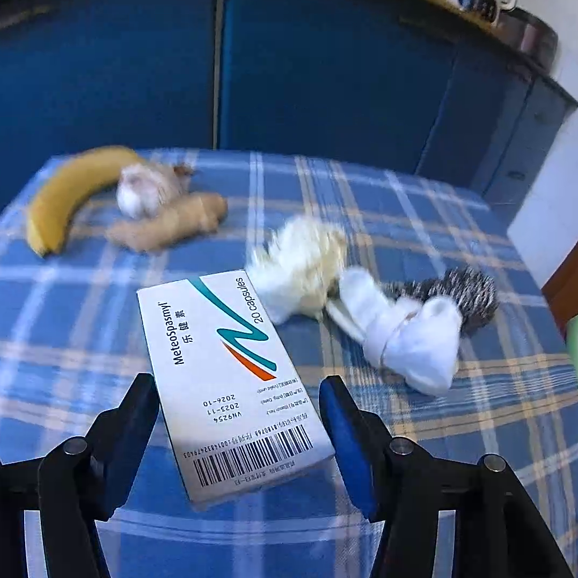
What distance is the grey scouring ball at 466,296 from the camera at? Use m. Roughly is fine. 0.18 metres
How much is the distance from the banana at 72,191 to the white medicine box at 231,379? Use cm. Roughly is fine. 23 centimetres
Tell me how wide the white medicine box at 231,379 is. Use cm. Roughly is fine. 5 centimetres
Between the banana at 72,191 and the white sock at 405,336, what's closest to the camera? the white sock
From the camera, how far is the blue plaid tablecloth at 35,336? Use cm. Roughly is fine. 18 centimetres
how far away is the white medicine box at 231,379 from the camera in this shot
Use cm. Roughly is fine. 11 centimetres
